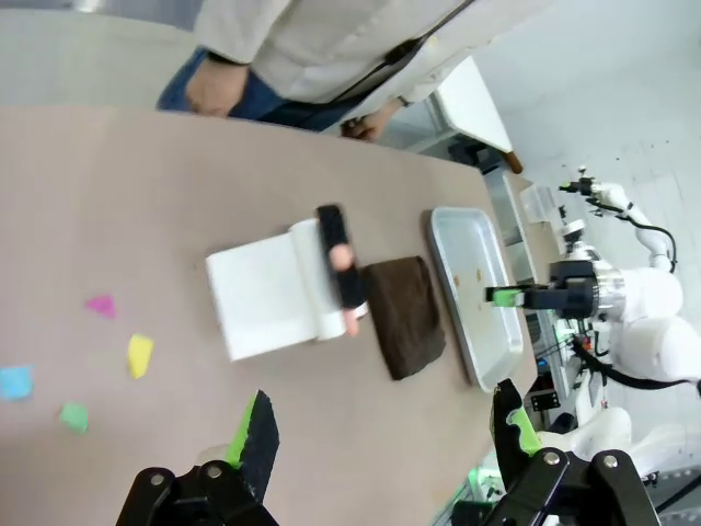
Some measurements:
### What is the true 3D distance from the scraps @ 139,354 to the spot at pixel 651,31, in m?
3.80 m

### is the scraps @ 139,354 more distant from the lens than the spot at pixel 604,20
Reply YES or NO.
NO

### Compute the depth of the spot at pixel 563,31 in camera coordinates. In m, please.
2.31 m

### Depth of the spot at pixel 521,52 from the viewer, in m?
2.61 m

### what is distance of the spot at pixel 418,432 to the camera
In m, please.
0.55 m

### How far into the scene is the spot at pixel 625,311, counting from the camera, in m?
0.50 m

